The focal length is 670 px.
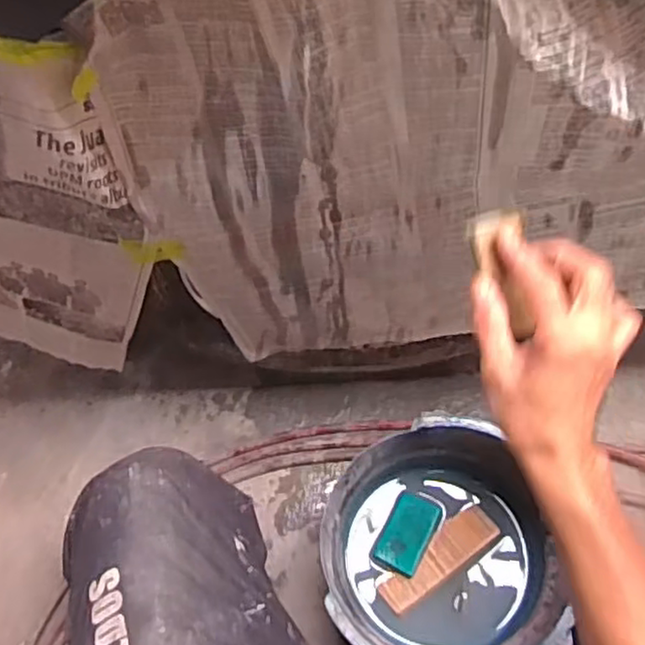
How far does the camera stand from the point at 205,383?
103.1 cm

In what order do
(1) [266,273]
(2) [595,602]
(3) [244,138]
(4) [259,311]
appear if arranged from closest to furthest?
(2) [595,602] < (3) [244,138] < (1) [266,273] < (4) [259,311]

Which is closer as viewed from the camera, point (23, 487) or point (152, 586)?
point (152, 586)

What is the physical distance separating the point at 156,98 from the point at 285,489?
604 millimetres

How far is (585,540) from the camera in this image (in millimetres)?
440

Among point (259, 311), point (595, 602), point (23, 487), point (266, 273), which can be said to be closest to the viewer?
point (595, 602)

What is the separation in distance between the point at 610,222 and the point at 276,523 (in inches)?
22.86

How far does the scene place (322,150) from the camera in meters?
0.534

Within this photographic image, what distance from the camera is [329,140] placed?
52.7cm

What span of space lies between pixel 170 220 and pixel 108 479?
280 mm

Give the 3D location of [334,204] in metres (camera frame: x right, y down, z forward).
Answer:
(0.011, -0.109, 0.618)

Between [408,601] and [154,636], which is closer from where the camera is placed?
[154,636]

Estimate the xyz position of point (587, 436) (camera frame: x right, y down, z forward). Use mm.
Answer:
(181, 78, 459)

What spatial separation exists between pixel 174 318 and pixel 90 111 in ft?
1.073

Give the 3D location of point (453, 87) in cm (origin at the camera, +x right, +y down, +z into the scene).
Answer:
(9.6, -17.1, 49.0)

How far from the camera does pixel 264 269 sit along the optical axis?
71.6 centimetres

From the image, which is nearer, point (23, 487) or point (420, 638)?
point (420, 638)

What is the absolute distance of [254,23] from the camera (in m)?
0.436

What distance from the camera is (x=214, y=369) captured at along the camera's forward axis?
101.3cm

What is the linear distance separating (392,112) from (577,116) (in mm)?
137

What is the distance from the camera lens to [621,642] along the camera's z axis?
423 millimetres

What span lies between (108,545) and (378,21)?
1.680ft

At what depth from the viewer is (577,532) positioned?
1.454ft
